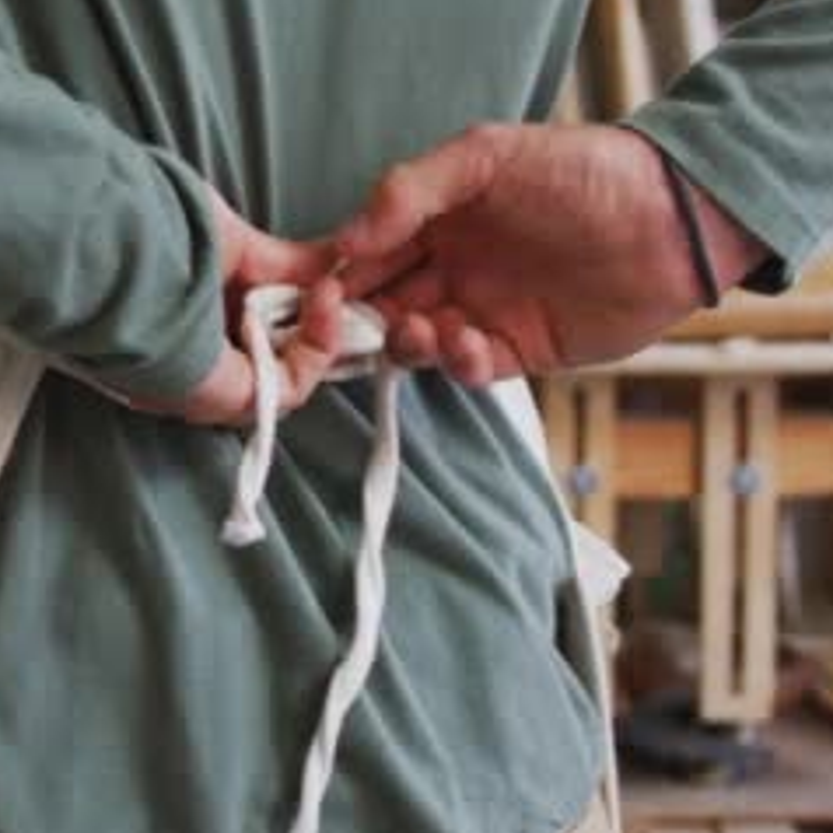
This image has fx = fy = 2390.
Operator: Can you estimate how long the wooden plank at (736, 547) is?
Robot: roughly 42 centimetres
